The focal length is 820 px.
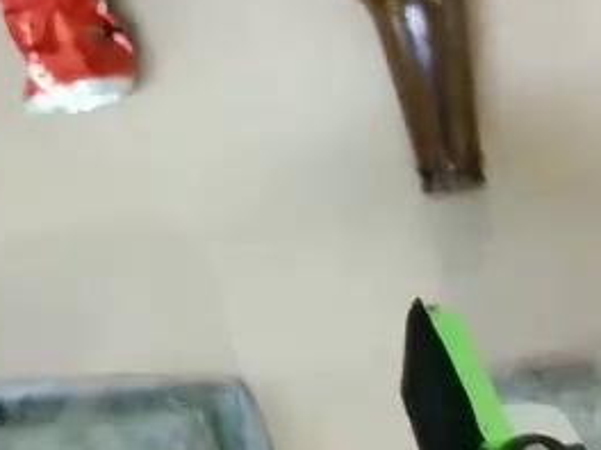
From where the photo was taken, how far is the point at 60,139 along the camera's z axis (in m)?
0.388

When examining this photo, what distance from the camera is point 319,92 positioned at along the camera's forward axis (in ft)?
1.138

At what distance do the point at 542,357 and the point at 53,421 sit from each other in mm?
232

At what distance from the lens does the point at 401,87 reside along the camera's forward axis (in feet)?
0.995

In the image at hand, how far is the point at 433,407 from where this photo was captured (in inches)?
5.20

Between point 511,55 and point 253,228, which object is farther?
point 253,228

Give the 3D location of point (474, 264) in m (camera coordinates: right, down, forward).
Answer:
(0.074, 0.017, 0.345)

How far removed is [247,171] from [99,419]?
13.8 centimetres

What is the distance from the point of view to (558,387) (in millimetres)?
331

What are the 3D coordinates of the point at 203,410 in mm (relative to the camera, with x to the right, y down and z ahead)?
(-43, 86, 377)

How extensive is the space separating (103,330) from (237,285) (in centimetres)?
7.9

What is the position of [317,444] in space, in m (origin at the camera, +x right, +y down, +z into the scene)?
(0.010, 0.104, 0.385)

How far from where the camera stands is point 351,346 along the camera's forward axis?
370 millimetres

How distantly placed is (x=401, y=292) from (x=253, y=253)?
6.9 centimetres

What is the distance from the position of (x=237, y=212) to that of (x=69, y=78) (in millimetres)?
96

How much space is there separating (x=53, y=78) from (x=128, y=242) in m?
0.095

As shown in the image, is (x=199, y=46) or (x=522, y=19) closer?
(x=522, y=19)

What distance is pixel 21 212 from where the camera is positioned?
0.404m

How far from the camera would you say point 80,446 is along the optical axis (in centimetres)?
35.2

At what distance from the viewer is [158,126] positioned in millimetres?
371

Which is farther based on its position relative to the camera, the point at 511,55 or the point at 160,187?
the point at 160,187
